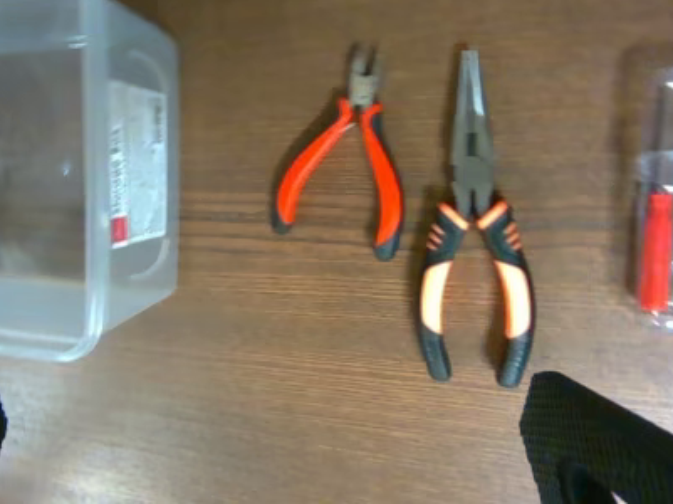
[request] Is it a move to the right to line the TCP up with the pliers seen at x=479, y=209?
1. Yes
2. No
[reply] 1.
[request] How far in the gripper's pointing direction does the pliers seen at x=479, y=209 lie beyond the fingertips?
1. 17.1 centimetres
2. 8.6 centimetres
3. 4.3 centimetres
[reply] 1.
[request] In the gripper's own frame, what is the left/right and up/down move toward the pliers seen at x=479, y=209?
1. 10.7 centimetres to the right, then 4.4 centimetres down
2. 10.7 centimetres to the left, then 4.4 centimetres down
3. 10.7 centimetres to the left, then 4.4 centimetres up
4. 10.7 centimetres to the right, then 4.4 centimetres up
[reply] 1.
